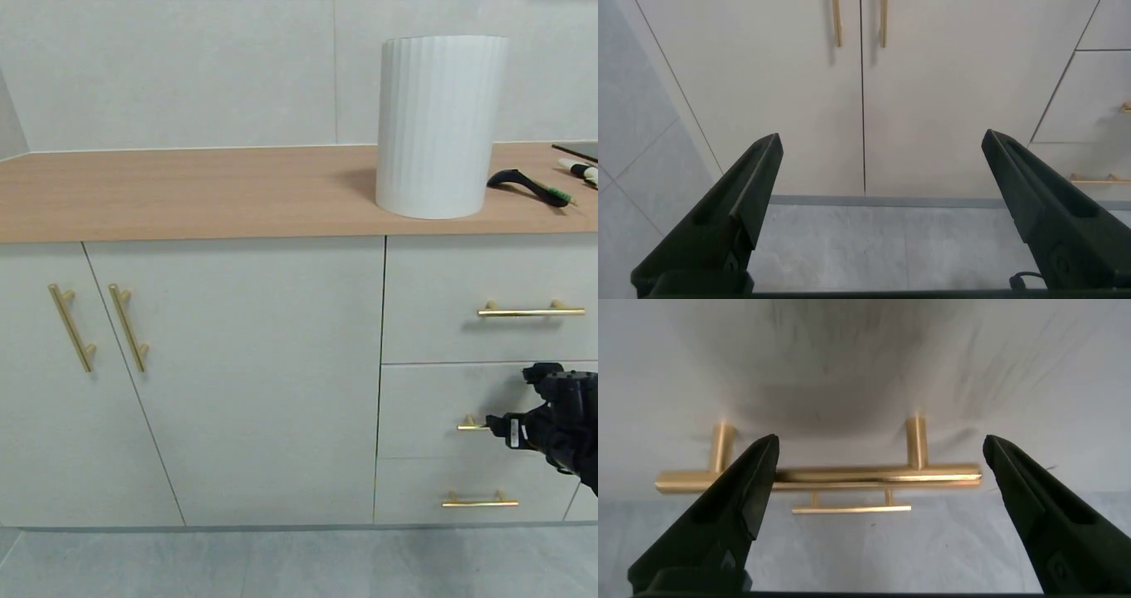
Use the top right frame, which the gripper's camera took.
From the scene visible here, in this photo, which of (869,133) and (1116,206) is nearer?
(869,133)

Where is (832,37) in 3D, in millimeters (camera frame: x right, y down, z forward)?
(-58, -220, 499)

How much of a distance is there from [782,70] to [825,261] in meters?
0.516

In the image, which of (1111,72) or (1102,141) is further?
(1102,141)

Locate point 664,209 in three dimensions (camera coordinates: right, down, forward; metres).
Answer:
(-0.442, 0.119, 0.596)

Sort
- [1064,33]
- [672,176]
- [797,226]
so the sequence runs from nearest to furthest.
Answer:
1. [1064,33]
2. [672,176]
3. [797,226]

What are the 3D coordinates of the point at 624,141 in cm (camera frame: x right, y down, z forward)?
(-45.0, -2.8, 50.1)

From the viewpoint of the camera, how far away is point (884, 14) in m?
0.445

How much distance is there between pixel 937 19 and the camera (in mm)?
472

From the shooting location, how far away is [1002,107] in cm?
58.4

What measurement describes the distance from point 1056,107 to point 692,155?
0.855 m

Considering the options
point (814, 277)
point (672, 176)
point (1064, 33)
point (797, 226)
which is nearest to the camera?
point (1064, 33)

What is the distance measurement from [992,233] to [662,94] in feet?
3.059

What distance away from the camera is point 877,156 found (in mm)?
692

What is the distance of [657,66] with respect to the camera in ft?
1.806

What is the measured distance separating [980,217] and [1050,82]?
0.466 m

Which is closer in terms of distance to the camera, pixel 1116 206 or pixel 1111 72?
pixel 1111 72

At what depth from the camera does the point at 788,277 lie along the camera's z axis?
0.723 m

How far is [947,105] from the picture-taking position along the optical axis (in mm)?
586

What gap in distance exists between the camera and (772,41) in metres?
0.508

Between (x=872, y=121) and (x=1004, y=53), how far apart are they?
0.293m

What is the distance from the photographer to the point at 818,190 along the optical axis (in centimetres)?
78.1

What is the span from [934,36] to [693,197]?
2.202 feet
